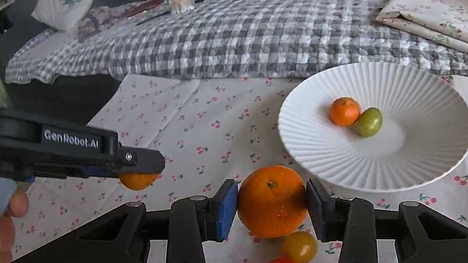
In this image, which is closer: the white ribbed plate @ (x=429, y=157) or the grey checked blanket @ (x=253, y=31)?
the white ribbed plate
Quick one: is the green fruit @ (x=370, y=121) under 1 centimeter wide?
nope
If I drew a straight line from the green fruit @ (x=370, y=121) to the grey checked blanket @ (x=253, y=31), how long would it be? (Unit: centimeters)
about 26.9 centimeters
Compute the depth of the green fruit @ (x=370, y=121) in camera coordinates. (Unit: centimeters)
about 31.2 centimeters
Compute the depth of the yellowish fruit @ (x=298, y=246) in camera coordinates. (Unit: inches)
about 8.5 inches
